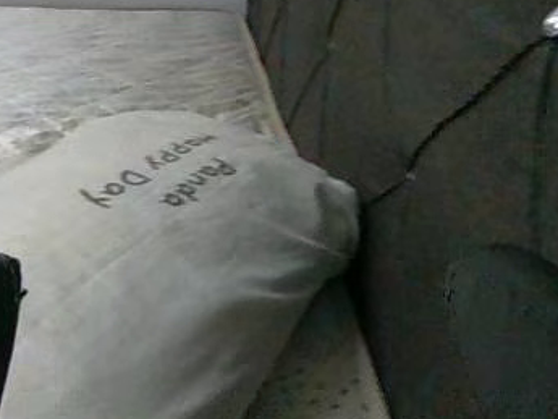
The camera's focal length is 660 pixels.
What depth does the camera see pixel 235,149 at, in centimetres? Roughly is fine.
Around 56 cm.
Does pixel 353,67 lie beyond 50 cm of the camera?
Yep.
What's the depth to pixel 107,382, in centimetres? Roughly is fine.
Around 35 cm.
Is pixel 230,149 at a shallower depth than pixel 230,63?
Yep.
